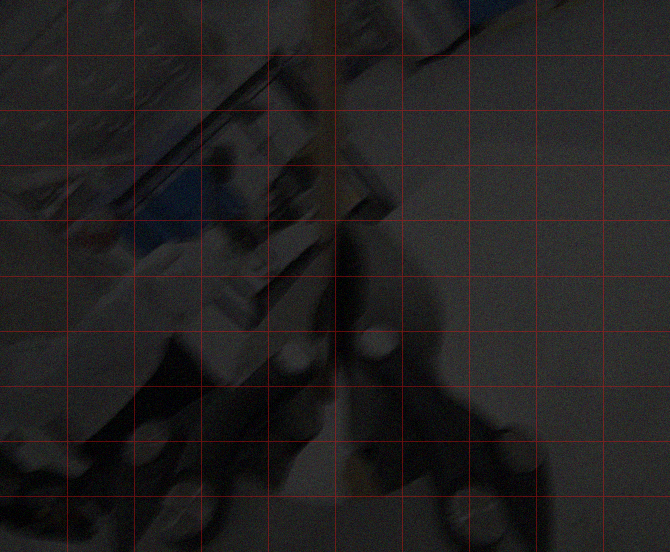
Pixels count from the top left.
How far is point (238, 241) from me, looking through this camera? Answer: That's 562 mm.
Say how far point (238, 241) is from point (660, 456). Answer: Close to 510 mm.
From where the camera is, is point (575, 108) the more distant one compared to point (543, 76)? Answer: No
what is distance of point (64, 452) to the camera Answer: Approximately 710 mm.
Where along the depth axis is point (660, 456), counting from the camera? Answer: Point (660, 456) sits about 224 mm away.
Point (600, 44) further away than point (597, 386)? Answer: Yes
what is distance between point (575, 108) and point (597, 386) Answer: About 2131 mm, straight-line.
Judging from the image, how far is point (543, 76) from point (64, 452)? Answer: Roughly 2951 mm in a straight line.
